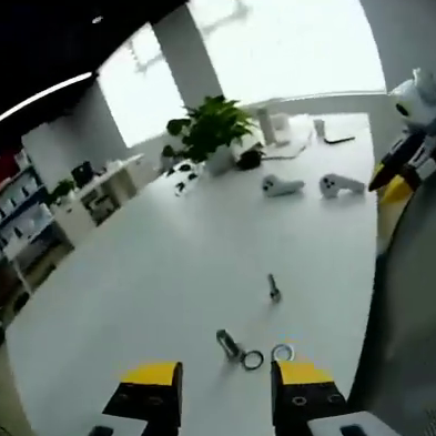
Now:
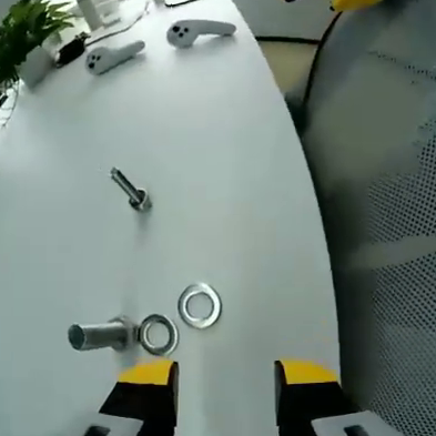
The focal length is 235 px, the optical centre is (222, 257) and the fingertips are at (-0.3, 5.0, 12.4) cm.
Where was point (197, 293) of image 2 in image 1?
[285, 349]
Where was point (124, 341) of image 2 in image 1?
[235, 355]
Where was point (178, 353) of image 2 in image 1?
[259, 373]
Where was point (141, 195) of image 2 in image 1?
[276, 292]
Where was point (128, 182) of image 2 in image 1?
[273, 282]
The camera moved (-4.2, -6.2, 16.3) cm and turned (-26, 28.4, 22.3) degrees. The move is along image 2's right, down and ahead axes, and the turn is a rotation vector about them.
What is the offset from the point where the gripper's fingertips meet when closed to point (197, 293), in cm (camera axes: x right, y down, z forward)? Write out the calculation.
Match in image 1: (285, 349)
Lens distortion: too large to triangulate
Depth ~ 19.2 cm
Right of the camera = (x - centre x) * depth / focal length = (197 - 222) * 19.2 / 235 = -2.0 cm
Down from the camera = (y - centre y) * depth / focal length = (293 - 257) * 19.2 / 235 = 2.9 cm
From the fingertips = (right, down, depth) - fingertips = (-2.0, 2.9, 19.2) - (-0.3, 5.0, 12.4) = (-1.7, -2.1, 6.8) cm
Between the fingers? no
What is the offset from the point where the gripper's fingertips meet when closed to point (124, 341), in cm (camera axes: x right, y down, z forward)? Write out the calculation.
Match in image 1: (235, 355)
Lens distortion: large, but it mostly cancels out here
Corrected for the turn = (235, 355) rotated by (26, -28.4, -22.3) degrees = (133, 258)
Parallax in y = 258 - 341 = -83 px
Pixels from centre = 258 - 257 = 1 px
Depth = (focal length * move down - pixels from centre * move ahead) / parallax = (235 * (-6.2) - 1 * 16.3) / (-83) = (-1457 - 16.3) / (-83) = -1473.3 / (-83) = 17.8 cm
Right of the camera ~ -8.2 cm
Down from the camera ~ 7.0 cm
From the fingertips = (right, down, depth) - fingertips = (-8.2, 7.0, 17.8) - (-0.3, 5.0, 12.4) = (-7.9, 2.0, 5.4) cm
Between the fingers? no
